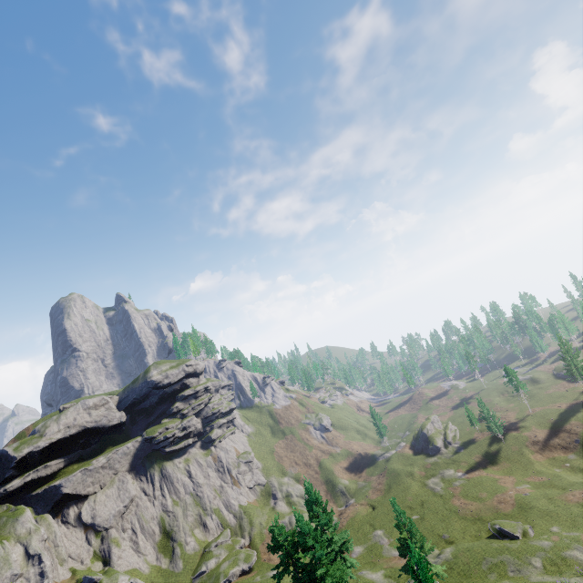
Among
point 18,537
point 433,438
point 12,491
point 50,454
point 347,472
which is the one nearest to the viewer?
point 18,537

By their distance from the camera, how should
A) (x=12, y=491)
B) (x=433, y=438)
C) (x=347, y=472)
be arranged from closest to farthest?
(x=12, y=491), (x=433, y=438), (x=347, y=472)

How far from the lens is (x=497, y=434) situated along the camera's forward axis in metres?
67.7

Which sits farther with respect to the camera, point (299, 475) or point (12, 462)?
point (299, 475)

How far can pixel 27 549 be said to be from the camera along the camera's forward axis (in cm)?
4591

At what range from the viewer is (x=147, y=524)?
59.4 meters

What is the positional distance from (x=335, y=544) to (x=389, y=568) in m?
16.3

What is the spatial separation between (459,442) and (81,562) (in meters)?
81.6

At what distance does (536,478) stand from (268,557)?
5172 centimetres

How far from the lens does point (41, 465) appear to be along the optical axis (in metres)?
59.1

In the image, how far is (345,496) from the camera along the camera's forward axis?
7069 centimetres

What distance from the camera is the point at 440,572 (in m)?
31.2

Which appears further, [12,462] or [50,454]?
[50,454]

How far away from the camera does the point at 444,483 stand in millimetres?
59500

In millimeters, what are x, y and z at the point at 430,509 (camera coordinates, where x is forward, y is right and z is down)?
(53469, 25481, 40018)

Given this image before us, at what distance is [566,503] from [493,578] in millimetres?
19816

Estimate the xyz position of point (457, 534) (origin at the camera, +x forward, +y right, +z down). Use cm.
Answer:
(4559, 2600, 3797)

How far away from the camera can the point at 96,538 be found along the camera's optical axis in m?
54.8

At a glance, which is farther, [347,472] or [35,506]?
[347,472]

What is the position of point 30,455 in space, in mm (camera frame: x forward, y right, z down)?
(57250, -51257, 32114)

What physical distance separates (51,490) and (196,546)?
3007 centimetres

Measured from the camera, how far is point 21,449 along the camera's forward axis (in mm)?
57031

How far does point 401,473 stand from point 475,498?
18666mm
